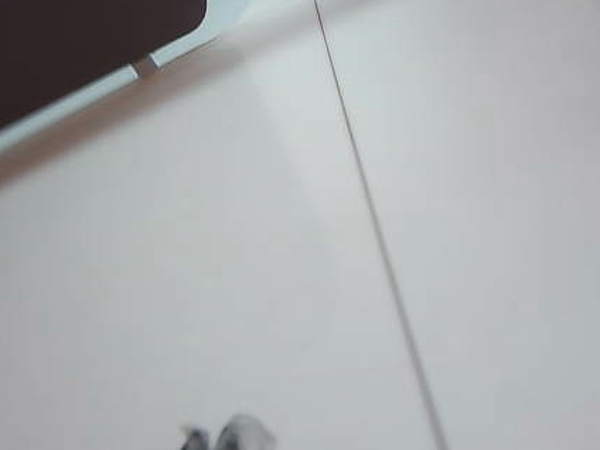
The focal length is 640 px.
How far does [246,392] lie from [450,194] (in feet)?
0.451

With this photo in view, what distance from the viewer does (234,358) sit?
0.310 m

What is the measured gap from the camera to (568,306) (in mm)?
247

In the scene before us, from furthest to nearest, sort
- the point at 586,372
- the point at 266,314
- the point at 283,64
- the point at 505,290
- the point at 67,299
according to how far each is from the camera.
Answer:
1. the point at 283,64
2. the point at 67,299
3. the point at 266,314
4. the point at 505,290
5. the point at 586,372

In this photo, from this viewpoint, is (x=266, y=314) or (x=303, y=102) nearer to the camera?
(x=266, y=314)

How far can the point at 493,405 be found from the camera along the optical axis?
0.760 ft

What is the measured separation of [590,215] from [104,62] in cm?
55.2

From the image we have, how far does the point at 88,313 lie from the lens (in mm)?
401

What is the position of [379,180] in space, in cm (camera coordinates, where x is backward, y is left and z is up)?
(-36.0, -4.5, 2.5)

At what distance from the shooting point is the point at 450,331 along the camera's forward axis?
26.3cm

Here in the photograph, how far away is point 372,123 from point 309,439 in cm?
21.5

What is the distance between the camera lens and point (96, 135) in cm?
63.7

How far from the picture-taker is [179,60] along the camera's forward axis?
2.277 feet

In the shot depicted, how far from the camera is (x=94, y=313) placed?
0.398 m

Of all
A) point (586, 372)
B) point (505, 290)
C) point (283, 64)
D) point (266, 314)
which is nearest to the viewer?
point (586, 372)

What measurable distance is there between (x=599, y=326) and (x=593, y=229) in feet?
0.160

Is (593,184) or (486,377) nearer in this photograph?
(486,377)

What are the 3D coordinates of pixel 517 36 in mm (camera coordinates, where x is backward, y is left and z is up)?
(-409, -138, 120)

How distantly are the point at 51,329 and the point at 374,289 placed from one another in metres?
0.224

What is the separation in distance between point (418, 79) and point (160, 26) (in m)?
0.347

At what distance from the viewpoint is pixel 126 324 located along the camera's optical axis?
372 millimetres

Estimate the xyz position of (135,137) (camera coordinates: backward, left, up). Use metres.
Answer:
(-0.579, 0.151, 0.079)
